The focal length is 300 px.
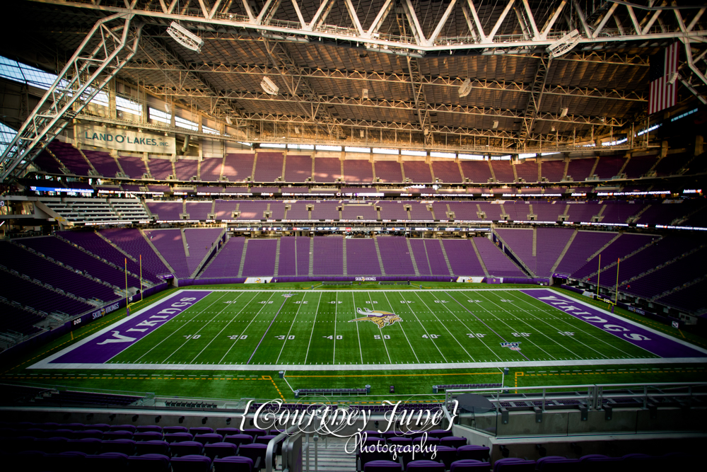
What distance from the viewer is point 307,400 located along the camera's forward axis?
11.8 metres

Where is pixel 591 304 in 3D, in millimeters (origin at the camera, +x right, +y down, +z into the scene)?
(19044, 5490, 24062)

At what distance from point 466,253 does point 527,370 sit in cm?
2186

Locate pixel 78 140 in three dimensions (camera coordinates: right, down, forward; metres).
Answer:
(-29.34, -10.17, 32.03)

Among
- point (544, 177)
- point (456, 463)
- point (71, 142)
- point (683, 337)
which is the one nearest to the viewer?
point (456, 463)

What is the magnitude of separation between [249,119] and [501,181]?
112 feet

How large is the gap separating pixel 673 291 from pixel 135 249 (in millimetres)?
45212

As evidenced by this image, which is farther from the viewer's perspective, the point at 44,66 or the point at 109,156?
the point at 109,156

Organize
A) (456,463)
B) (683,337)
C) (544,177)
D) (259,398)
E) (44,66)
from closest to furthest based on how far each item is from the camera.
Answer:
(456,463) < (259,398) < (683,337) < (44,66) < (544,177)

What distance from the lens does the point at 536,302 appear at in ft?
80.6

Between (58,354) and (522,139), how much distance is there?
150 ft

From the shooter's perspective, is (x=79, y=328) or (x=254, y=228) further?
(x=254, y=228)

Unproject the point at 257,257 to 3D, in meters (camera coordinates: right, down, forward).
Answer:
(-10.60, 2.42, 33.25)

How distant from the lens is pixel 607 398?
633cm

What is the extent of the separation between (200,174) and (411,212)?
28.0 m

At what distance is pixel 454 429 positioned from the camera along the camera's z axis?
21.6 ft

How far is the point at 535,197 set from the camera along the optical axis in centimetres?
4112

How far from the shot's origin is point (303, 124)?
128ft

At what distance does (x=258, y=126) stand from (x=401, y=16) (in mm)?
25931

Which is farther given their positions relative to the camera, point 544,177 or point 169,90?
point 544,177

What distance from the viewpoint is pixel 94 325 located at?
19.2 meters

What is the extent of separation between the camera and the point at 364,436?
19.7ft

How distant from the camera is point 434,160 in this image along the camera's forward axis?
44.6 metres
